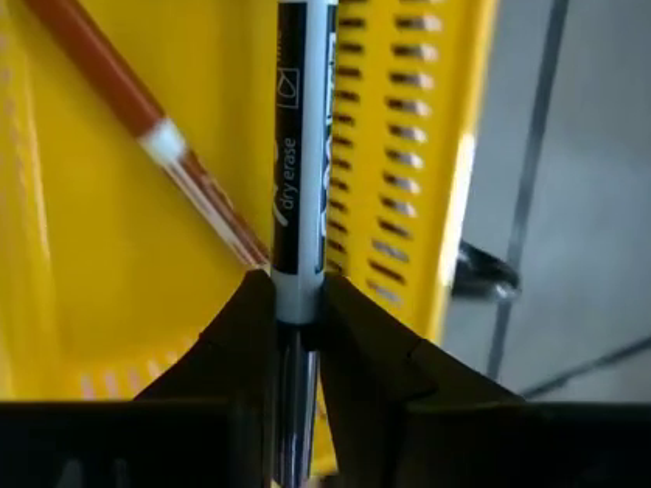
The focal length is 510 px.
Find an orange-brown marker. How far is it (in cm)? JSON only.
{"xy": [120, 84], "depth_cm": 13.0}
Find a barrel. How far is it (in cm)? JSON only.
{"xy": [292, 285], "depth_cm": 8.9}
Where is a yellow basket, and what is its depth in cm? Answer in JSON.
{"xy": [80, 254], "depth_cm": 14.7}
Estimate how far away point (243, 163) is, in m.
0.159
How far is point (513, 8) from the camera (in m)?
1.344
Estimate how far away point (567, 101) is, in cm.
156.3
